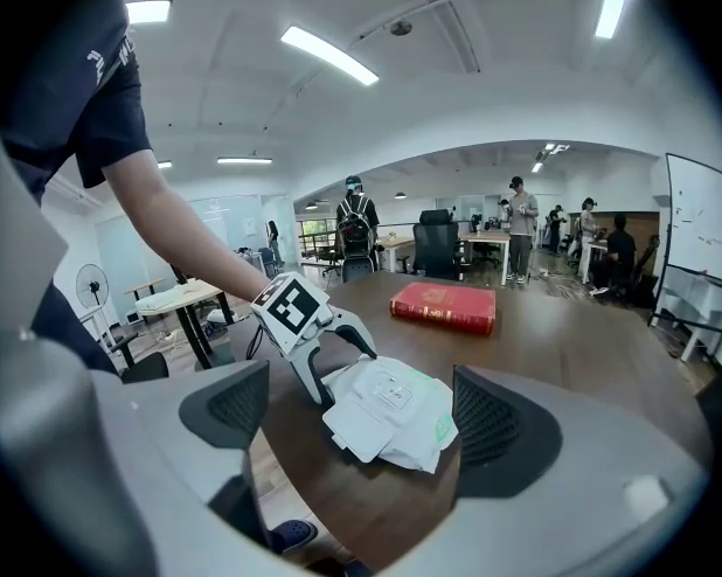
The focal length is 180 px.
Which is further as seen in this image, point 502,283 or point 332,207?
point 332,207

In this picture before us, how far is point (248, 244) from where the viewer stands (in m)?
4.718

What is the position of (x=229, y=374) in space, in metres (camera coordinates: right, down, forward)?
(-0.052, 0.034, 0.057)

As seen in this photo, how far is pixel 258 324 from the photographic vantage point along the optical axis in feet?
1.842

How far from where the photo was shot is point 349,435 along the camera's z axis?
19.3 centimetres

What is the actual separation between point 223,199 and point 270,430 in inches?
234.54

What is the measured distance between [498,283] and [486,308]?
303.0 centimetres

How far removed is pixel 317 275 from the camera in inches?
178.26

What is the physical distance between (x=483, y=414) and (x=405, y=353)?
1.094 ft

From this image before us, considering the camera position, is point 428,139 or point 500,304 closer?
point 500,304

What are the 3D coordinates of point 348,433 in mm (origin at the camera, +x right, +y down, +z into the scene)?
(-16, 190, 194)

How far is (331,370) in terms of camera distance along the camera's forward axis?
1.128 feet

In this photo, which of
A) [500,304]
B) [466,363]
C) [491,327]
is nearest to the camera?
[466,363]

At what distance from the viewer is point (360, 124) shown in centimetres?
295.5

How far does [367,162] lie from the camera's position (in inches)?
128.80

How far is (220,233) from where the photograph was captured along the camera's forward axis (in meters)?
4.041

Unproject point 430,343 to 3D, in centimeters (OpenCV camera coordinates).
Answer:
(16.1, 13.0, 38.7)

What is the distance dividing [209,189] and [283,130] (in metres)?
2.576

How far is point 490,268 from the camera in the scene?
11.385 feet

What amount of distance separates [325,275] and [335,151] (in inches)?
123.64

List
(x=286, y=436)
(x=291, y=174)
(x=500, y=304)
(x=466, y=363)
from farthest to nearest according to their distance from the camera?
(x=291, y=174)
(x=500, y=304)
(x=466, y=363)
(x=286, y=436)

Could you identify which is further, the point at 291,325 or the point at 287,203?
the point at 287,203

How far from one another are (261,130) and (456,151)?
437.8 centimetres
